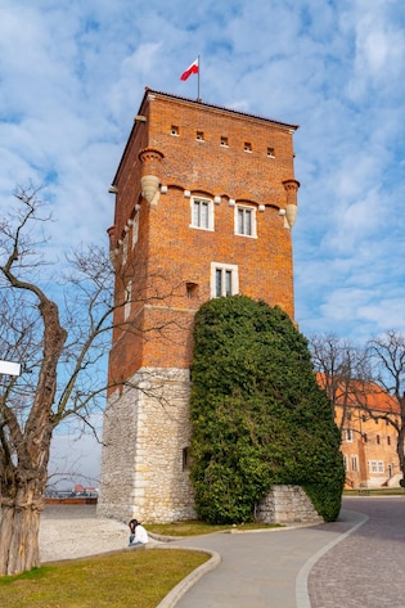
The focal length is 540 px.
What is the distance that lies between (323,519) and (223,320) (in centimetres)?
858

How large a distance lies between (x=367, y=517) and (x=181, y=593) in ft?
53.4

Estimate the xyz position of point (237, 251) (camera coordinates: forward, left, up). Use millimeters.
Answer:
(26408, -1688, 2565)

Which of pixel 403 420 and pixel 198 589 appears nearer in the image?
pixel 198 589

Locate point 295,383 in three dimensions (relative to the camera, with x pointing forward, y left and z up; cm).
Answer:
(2142, -365, -314)

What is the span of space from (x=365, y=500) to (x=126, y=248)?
2195cm

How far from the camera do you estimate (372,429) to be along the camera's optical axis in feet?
219

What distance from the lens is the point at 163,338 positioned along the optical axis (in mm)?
23321

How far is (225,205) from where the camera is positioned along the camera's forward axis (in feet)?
88.2

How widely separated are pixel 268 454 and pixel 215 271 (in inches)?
367

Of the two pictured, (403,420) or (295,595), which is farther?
(403,420)

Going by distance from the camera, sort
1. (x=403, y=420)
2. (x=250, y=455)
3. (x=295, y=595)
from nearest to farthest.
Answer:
(x=295, y=595)
(x=250, y=455)
(x=403, y=420)

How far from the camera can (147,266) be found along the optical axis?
79.6 feet

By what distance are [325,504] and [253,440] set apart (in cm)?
379

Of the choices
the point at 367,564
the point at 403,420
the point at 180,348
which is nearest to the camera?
the point at 367,564

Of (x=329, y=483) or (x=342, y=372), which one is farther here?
(x=342, y=372)

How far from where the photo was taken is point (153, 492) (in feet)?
69.8

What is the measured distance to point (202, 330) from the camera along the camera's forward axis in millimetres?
23132

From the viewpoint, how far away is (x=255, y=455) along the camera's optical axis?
19.6 metres

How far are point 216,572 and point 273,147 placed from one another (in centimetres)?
2321

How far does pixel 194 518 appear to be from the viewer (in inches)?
846

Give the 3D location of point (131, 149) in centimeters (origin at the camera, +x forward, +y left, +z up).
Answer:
(3008, 390, 852)

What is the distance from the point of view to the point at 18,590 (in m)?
8.25
